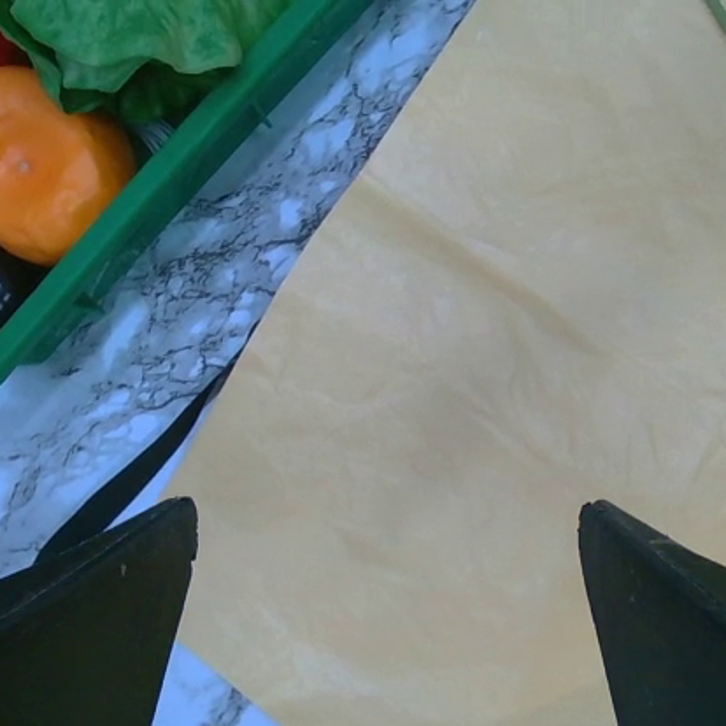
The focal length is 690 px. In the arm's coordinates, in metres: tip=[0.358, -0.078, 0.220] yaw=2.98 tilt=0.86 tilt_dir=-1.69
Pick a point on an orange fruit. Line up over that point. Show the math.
Orange fruit: pixel (32, 170)
Spot straight below the gripper: (421, 460)
Error right in the picture ~ -0.165 m
Error up in the picture ~ 0.127 m
Picture right, in the arm's axes = (cos(yaw), sin(yaw)) = (cos(2.98), sin(2.98)) = (-0.987, 0.161)
Picture up, in the arm's axes = (-sin(yaw), cos(yaw)) = (-0.161, -0.987)
Move = error right * picture right + error up * picture up = -0.165 * (-0.987, 0.161) + 0.127 * (-0.161, -0.987) = (0.142, -0.152) m
Target = tip + move = (0.358, -0.078) + (0.142, -0.152) = (0.500, -0.230) m
Length of the move = sqrt(0.142**2 + (-0.152)**2) = 0.208 m
Already lined up (within 0.02 m)? 0.208 >= 0.02, so no
